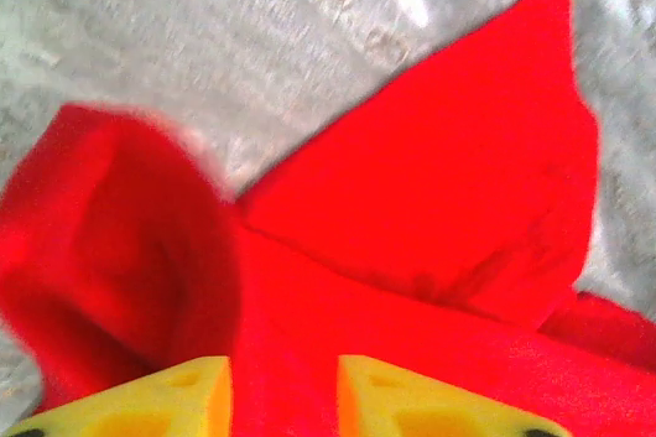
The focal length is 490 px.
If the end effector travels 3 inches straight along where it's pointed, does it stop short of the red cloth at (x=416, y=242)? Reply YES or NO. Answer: YES.
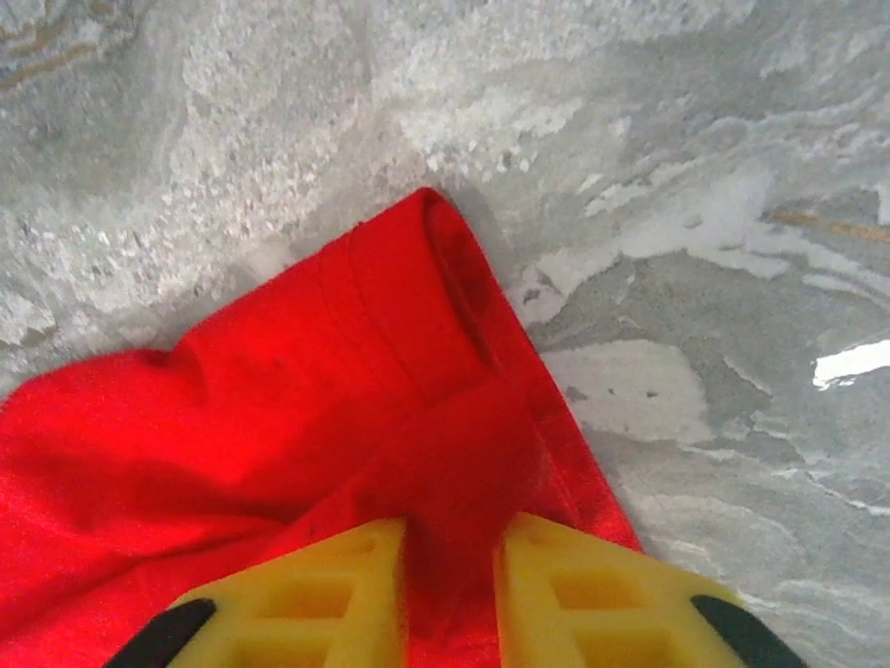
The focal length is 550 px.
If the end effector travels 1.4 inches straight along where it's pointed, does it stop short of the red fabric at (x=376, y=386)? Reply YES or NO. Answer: NO.
